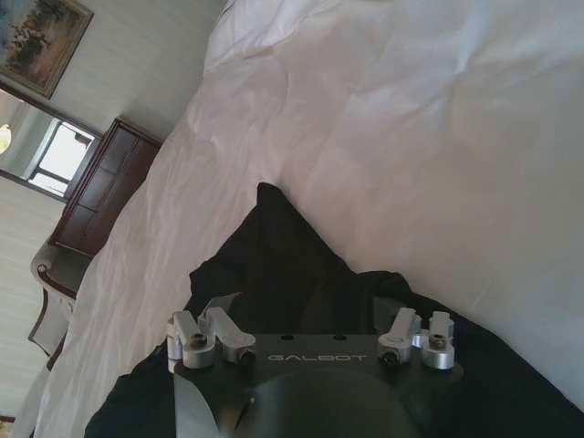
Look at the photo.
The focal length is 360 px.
Between the shirt @ (x=284, y=260) and the spot at pixel (x=105, y=352), the more distant from the lens is the spot at pixel (x=105, y=352).
The distance from the camera to the spot at pixel (x=520, y=278) is 0.166 m.
The actual distance between the spot at pixel (x=520, y=278) and the shirt @ (x=284, y=260) is close to 0.206 m.
Measured from the camera, the closer of the spot at pixel (x=386, y=82) and the spot at pixel (x=288, y=171) is the spot at pixel (x=386, y=82).
The vector from the spot at pixel (x=386, y=82) to the spot at pixel (x=288, y=171) has a length of 0.135 m.
The spot at pixel (x=182, y=133) has a depth from the camera of 1.192 m.
The 3D distance between the spot at pixel (x=105, y=352) and the spot at pixel (x=295, y=151) comes to 0.543 m.
Of the two, the spot at pixel (x=295, y=151) and the spot at pixel (x=51, y=298), the one nearest the camera is the spot at pixel (x=295, y=151).
